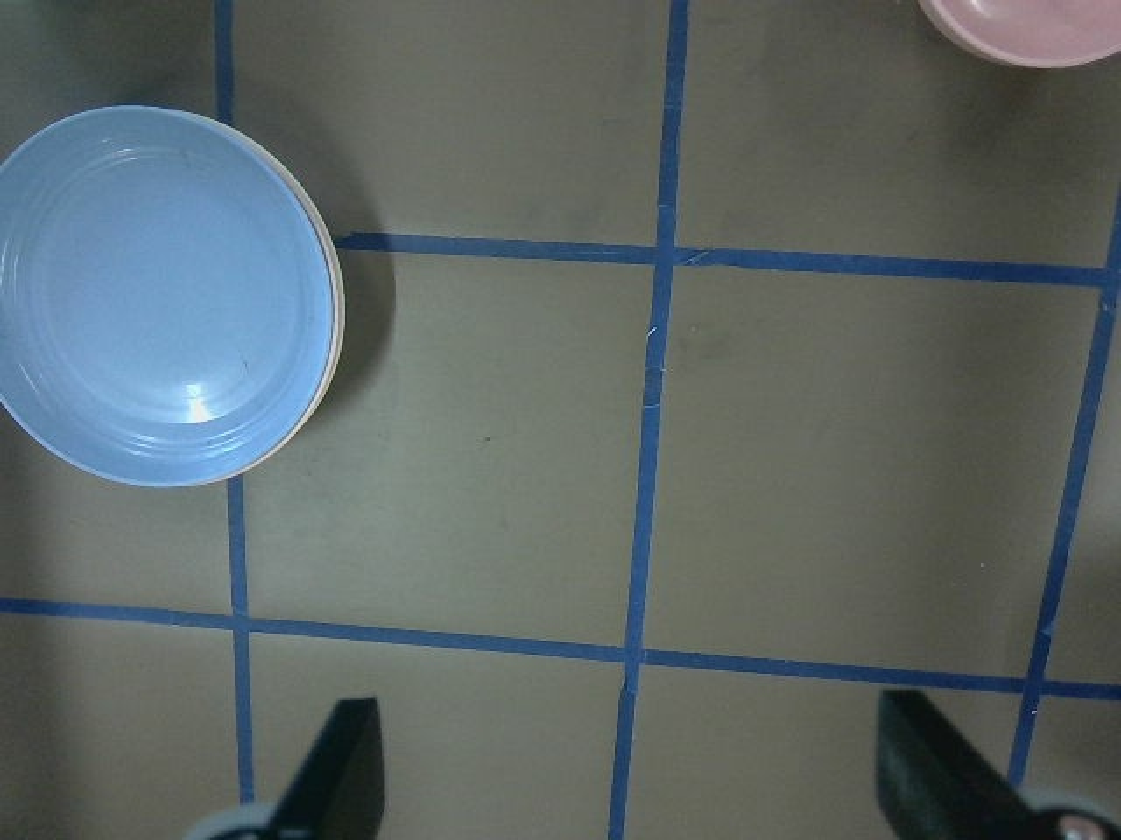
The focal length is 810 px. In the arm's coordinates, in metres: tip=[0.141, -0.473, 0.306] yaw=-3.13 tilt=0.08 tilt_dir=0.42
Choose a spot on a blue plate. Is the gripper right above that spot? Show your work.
Blue plate: pixel (172, 289)
Spot straight below the gripper: (626, 441)
Gap right in the picture ~ -0.258 m
Gap up in the picture ~ 0.092 m
Picture right, in the arm's axes = (cos(yaw), sin(yaw)) = (cos(-3.13), sin(-3.13)) = (-1.000, -0.012)
Picture up, in the arm's axes = (-sin(yaw), cos(yaw)) = (0.012, -1.000)
Move = gap right * picture right + gap up * picture up = -0.258 * (-1.000, -0.012) + 0.092 * (0.012, -1.000) = (0.259, -0.089) m
Target = tip + move = (0.141, -0.473) + (0.259, -0.089) = (0.400, -0.562) m
Length of the move = sqrt(0.259**2 + (-0.089)**2) = 0.274 m
Lined up (within 0.02 m)? 0.274 >= 0.02, so no
